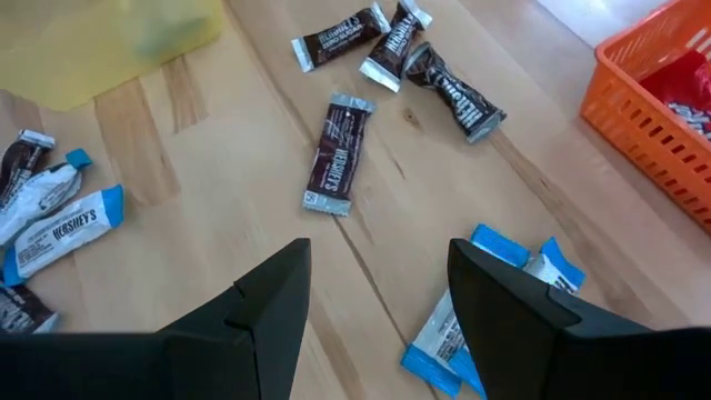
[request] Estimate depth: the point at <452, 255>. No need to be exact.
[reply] 10 centimetres.
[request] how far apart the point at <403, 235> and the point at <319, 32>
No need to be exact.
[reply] 17 centimetres.
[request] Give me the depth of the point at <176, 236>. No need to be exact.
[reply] 25 centimetres.
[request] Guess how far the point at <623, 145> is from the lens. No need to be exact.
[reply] 23 centimetres.
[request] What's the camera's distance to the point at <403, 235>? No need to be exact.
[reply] 23 centimetres.
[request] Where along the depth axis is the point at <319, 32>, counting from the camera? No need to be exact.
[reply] 29 centimetres.
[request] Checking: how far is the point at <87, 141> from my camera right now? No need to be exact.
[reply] 29 centimetres.
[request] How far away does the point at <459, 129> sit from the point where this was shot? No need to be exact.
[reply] 26 centimetres.
